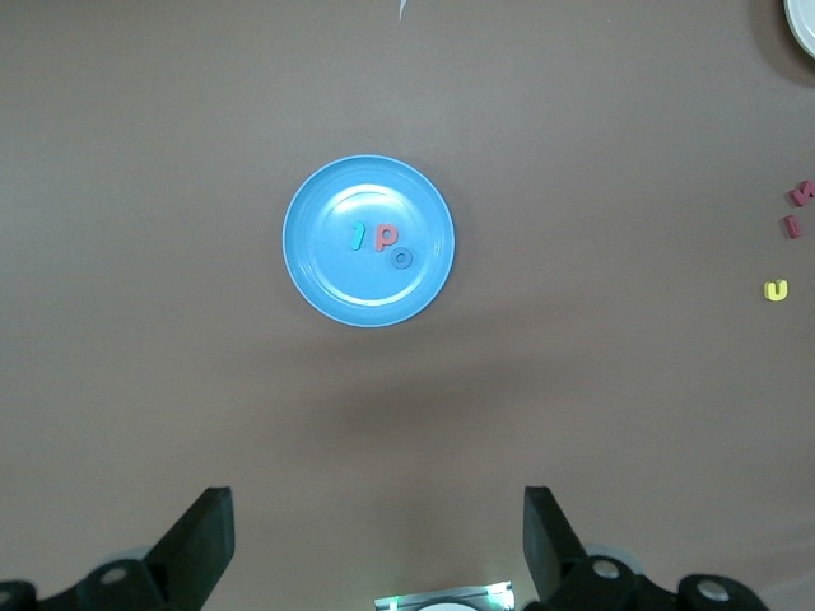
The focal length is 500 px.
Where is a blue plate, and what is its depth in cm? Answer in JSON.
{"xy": [369, 238], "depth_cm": 58.4}
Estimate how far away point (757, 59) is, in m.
0.55
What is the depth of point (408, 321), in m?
0.61
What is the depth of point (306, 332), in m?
0.61
